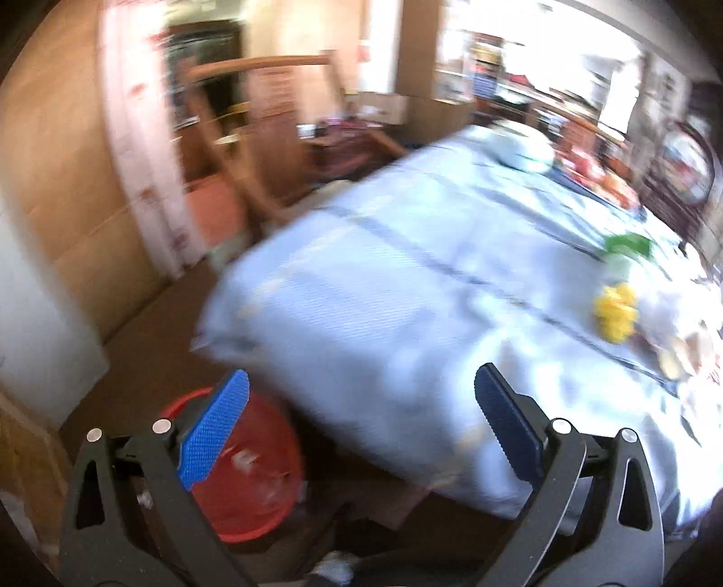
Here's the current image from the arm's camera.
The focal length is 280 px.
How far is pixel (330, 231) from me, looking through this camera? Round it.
23 cm or so.
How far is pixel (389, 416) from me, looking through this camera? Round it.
14 cm or so.
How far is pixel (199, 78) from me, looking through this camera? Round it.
40 cm or so.
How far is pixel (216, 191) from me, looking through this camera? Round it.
229 cm or so.
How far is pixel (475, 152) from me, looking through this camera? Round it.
48 cm or so.
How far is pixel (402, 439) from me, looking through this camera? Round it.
13 cm or so.
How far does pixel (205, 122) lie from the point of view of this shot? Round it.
That's 44 cm.
